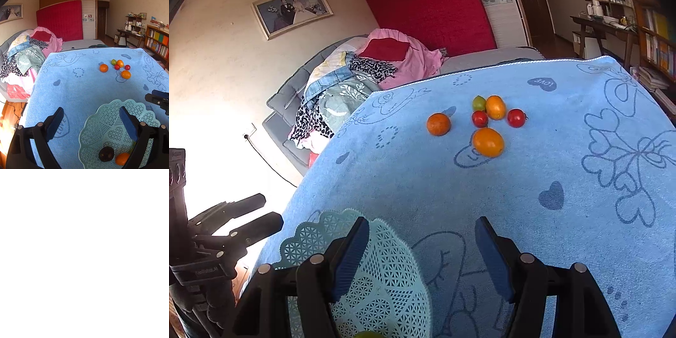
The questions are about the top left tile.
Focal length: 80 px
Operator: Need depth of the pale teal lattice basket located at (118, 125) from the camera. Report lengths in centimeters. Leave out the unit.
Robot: 18.9
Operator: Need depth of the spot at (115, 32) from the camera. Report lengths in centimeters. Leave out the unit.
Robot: 308.5
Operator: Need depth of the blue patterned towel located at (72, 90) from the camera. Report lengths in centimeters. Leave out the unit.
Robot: 28.3
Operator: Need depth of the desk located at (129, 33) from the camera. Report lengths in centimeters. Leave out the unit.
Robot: 153.6
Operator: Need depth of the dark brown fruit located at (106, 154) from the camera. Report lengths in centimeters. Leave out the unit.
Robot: 11.8
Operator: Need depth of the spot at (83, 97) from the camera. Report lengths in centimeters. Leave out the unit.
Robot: 26.2
